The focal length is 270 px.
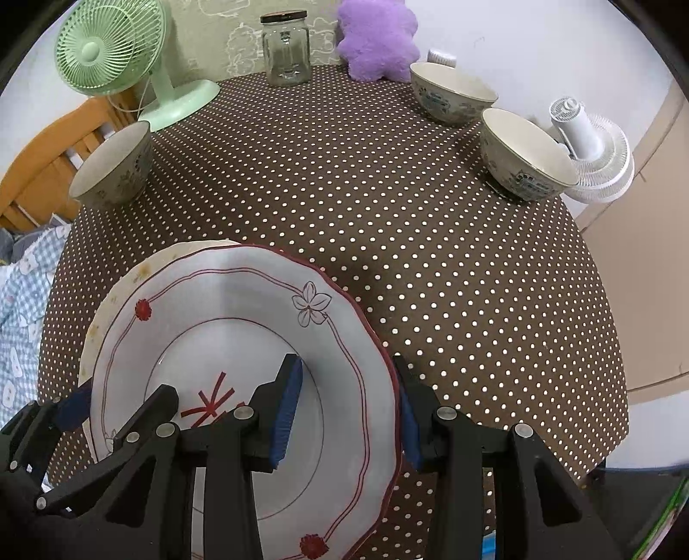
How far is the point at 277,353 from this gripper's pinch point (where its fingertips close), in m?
0.034

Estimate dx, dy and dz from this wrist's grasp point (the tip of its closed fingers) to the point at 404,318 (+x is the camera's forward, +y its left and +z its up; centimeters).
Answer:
(6.0, -4.4, 1.9)

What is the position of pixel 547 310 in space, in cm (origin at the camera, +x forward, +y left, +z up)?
(19.2, -19.1, -1.4)

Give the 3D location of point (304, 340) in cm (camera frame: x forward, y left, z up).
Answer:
(12.1, 1.7, -2.1)

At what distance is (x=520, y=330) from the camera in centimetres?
18.5

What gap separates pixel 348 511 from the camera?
0.078 meters

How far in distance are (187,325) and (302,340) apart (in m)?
0.074

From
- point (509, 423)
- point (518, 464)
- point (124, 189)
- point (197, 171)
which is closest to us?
point (518, 464)

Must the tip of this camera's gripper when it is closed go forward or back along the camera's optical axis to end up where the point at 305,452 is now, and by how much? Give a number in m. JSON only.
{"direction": "back", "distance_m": 0.021}

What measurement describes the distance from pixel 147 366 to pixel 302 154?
0.807 ft

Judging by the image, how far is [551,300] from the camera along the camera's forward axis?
0.196m

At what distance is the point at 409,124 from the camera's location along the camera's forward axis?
0.288 meters

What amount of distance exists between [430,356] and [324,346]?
9.7 cm

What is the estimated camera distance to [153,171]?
0.834 feet

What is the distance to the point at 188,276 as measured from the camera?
13.1 cm

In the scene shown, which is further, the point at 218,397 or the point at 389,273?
the point at 389,273

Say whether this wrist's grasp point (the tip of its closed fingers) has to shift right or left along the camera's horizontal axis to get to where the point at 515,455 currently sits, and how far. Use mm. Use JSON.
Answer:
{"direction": "right", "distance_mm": 49}

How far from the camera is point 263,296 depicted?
12.9 centimetres

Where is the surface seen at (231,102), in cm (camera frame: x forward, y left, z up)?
(31.7, 17.6, 30.8)

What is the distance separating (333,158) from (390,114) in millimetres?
133

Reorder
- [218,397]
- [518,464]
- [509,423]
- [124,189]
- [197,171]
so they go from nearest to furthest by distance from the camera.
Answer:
[518,464] → [218,397] → [509,423] → [124,189] → [197,171]

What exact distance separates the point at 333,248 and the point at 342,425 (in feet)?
0.462

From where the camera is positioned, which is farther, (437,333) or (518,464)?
(437,333)

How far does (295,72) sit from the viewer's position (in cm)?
30.8

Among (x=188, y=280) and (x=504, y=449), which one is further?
(x=188, y=280)

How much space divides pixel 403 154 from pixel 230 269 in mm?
229

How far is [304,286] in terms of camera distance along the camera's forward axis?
0.120 metres
